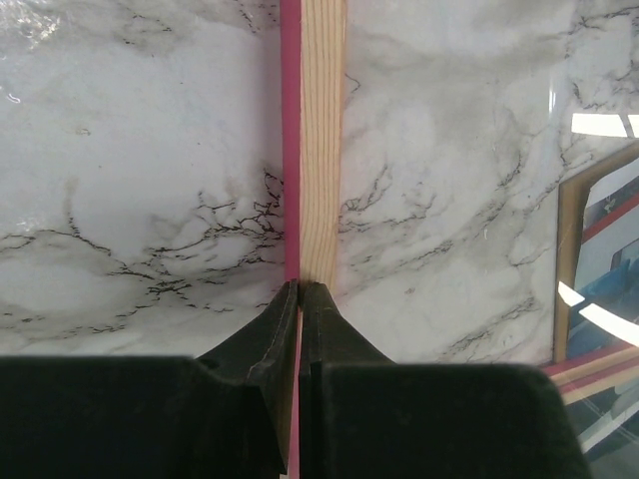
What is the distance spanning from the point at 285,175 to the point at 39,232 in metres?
0.082

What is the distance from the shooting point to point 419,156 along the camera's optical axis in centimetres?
16.9

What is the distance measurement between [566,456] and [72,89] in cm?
13.6

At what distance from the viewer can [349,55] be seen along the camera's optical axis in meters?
0.139

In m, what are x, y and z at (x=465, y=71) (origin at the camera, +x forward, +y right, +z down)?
(0.161, 0.060, -0.072)

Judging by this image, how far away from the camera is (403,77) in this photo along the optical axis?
0.151m

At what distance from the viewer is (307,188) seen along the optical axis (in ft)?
0.440

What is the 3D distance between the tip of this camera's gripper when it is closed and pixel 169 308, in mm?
53

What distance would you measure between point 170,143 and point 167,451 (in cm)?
11.4

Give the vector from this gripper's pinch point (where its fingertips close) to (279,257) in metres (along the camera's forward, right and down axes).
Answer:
(0.012, -0.011, -0.013)

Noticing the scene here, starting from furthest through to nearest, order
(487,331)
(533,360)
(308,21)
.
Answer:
(533,360), (487,331), (308,21)

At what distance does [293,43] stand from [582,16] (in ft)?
0.459

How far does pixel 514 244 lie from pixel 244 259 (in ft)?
0.504

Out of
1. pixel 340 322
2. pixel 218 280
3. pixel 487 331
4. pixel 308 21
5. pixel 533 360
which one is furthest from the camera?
pixel 533 360

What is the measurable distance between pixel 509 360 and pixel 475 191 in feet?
0.471

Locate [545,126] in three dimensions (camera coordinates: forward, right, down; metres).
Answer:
(0.192, 0.111, -0.058)

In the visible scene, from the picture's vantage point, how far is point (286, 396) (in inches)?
3.56

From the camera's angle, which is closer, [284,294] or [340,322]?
[340,322]

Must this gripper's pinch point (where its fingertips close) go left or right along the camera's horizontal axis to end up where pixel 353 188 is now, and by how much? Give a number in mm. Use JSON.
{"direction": "right", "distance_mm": 20}

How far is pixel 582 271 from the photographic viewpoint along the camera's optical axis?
0.812 ft

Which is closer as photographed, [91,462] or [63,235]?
[91,462]

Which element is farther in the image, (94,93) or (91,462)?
(94,93)

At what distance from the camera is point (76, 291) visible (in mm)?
135

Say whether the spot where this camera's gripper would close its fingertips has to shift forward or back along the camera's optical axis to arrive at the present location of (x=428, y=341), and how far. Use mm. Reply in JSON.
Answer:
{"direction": "forward", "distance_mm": 76}

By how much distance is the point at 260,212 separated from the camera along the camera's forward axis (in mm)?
150

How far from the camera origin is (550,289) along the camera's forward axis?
25.3 centimetres

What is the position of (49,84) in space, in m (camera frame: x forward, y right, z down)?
(0.109, -0.077, -0.045)
